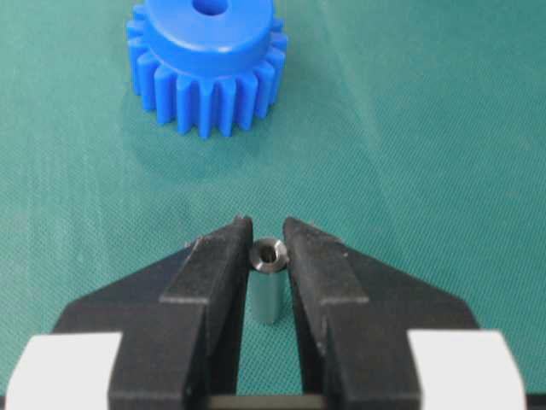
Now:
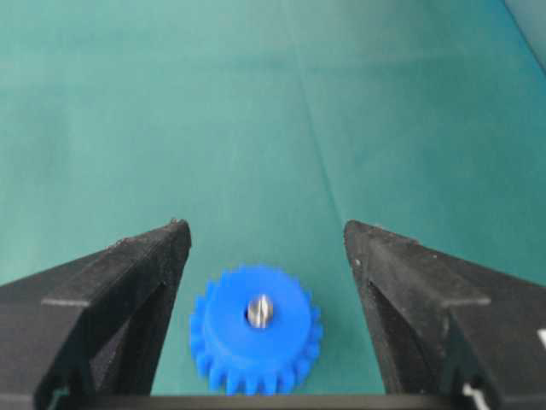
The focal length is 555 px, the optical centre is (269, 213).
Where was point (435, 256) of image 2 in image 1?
on the gripper
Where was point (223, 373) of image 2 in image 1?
[170, 72]
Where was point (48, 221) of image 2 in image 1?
out of view
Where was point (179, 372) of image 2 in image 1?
[120, 103]
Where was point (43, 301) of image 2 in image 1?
on the gripper
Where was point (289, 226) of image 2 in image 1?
out of view
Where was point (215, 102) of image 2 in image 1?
out of view
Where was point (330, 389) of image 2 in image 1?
[297, 125]
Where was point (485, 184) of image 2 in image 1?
out of view
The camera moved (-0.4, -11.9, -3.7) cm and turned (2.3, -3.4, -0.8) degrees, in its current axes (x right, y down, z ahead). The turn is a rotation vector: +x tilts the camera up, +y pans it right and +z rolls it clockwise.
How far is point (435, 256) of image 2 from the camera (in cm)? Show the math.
In image 1: it moves with the camera, so can't triangulate
Estimated depth ≈ 10.8 cm
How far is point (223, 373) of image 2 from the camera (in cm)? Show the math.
In image 1: (170, 72)
Lens distortion: small
Corrected for the turn = (170, 72) rotated by (-2.3, 3.4, 0.8) degrees = (206, 95)
Parallax in y = 95 − 373 = -278 px
Pixels from centre = 95 − 213 = -118 px
Depth = (focal length × move down − pixels from centre × move ahead) ÷ parallax = (555 × (-11.9) − (-118) × (-3.7)) ÷ (-278) = (-6604.5 − 436.6) ÷ (-278) = -7041.1 ÷ (-278) = 25.3 cm
